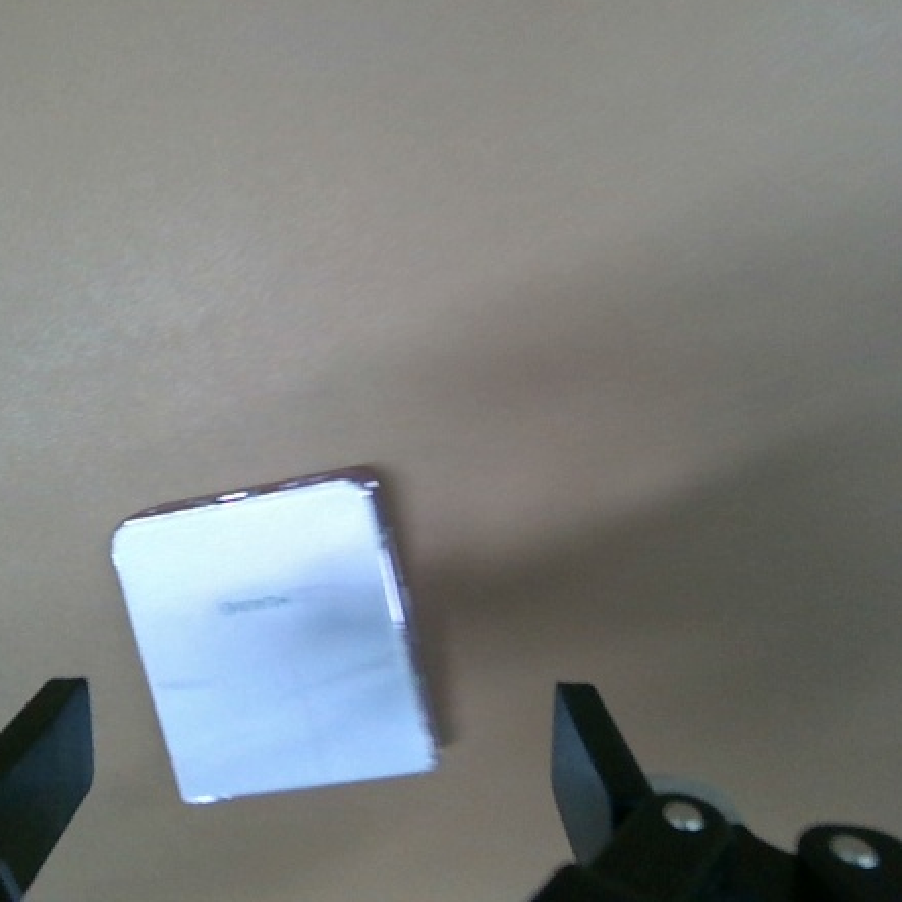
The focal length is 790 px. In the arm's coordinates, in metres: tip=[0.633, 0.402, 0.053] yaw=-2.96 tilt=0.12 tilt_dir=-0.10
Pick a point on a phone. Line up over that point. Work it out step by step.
Phone: pixel (277, 638)
Spot straight below the gripper: (358, 627)
Error right in the image ≈ -0.022 m
Error up in the image ≈ -0.003 m
Image right, in the arm's axes = (cos(yaw), sin(yaw)) = (cos(-2.96), sin(-2.96)) = (-0.984, -0.181)
Image up, in the arm's axes = (-sin(yaw), cos(yaw)) = (0.181, -0.984)
Move = error right · image right + error up · image up = -0.022 · (-0.984, -0.181) + (-0.003) · (0.181, -0.984) = (0.021, 0.007) m
Goal = tip + move = (0.633, 0.402) + (0.021, 0.007) = (0.654, 0.409) m
Length of the move = √(0.021² + 0.007²) = 0.022 m
Lined up before the move (within 0.02 m)? 0.022 ≥ 0.02, so no
